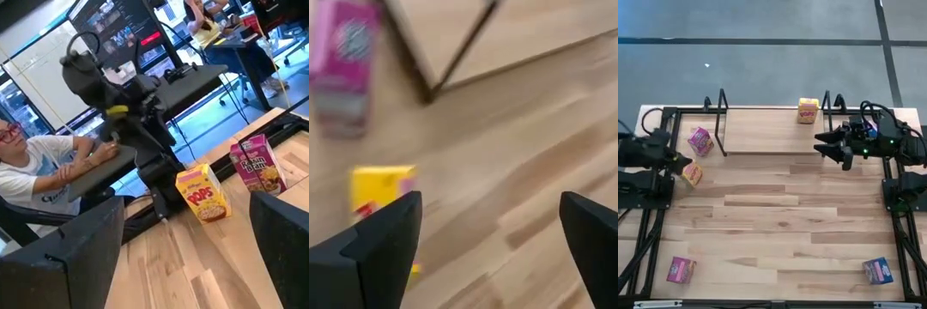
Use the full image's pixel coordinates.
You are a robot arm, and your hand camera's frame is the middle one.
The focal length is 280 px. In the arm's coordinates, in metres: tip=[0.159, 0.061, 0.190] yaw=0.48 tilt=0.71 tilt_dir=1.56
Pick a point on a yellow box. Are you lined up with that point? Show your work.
Yellow box: at (384, 193)
Where the gripper would land if lowered straight down: (406, 222)
Error right in the picture ≈ -0.034 m
Error up in the picture ≈ 0.014 m
Picture right, in the arm's axes = (cos(yaw), sin(yaw)) = (cos(0.48), sin(0.48)) = (0.887, 0.462)
Picture up, in the arm's axes = (-sin(yaw), cos(yaw)) = (-0.462, 0.887)
Move = error right × picture right + error up × picture up = -0.034 × (0.887, 0.462) + 0.014 × (-0.462, 0.887) = (-0.037, -0.003) m
Goal = tip + move = (0.159, 0.061) + (-0.037, -0.003) = (0.122, 0.058) m
Distance to move = √((-0.037)² + (-0.003)²) = 0.037 m
Lined up (within 0.02 m)? 0.037 ≥ 0.02, so no
